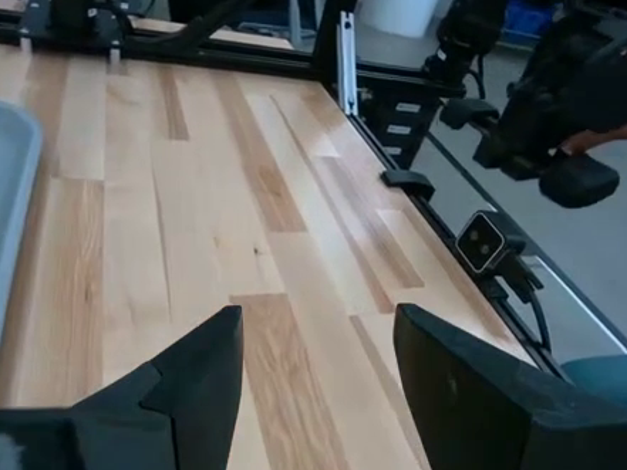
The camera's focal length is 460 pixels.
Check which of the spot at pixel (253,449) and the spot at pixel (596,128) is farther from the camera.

Of the spot at pixel (253,449) and the spot at pixel (596,128), the one sitting further away is the spot at pixel (596,128).

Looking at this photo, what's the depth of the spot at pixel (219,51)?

The spot at pixel (219,51) appears at a camera distance of 0.683 m.

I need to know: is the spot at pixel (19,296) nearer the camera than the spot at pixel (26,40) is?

Yep.

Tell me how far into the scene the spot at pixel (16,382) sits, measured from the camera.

The spot at pixel (16,382) lies at roughly 0.243 m from the camera.

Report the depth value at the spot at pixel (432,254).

The distance between the lens and the spot at pixel (432,254) is 0.451 m.

